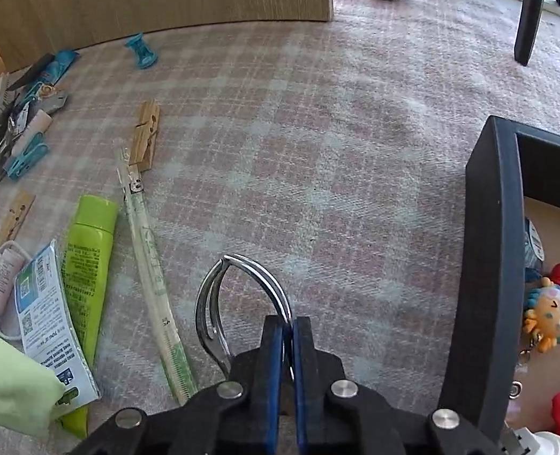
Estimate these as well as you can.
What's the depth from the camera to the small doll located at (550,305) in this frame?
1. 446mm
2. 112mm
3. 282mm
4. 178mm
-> 2. 112mm
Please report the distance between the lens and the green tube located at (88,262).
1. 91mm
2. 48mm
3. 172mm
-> 3. 172mm
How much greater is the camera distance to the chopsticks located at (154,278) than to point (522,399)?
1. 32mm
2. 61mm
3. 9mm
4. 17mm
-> 2. 61mm
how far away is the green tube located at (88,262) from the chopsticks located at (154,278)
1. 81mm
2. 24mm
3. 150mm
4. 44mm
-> 4. 44mm
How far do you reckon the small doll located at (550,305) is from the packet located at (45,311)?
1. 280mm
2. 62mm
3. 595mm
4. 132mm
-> 1. 280mm
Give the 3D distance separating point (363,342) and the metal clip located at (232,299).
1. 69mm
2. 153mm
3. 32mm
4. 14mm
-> 1. 69mm
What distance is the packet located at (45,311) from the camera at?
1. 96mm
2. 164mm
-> 2. 164mm
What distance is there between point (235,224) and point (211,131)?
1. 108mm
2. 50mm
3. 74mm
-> 3. 74mm
